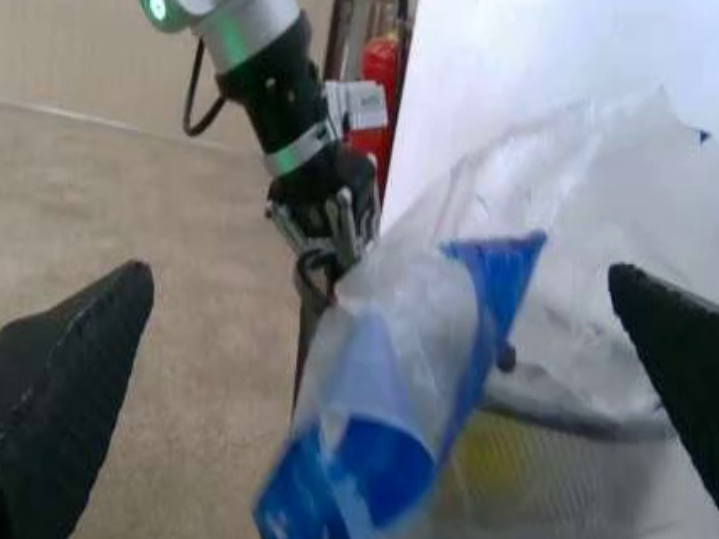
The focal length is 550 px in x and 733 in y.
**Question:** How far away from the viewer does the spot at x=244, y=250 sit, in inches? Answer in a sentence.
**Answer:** The z-distance from the camera to the spot at x=244, y=250 is 52.7 in.

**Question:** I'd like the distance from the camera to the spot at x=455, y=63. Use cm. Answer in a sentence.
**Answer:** The distance from the camera to the spot at x=455, y=63 is 92.9 cm.

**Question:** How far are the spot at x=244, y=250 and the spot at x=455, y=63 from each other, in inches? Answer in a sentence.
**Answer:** Between the spot at x=244, y=250 and the spot at x=455, y=63, the distance is 25.3 in.

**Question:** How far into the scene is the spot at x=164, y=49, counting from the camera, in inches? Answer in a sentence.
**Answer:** From the lens, the spot at x=164, y=49 is about 80.3 in away.

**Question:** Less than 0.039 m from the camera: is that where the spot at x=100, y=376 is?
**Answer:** nope

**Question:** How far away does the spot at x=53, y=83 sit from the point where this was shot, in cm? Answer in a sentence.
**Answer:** In this image, the depth of the spot at x=53, y=83 is roughly 197.5 cm.

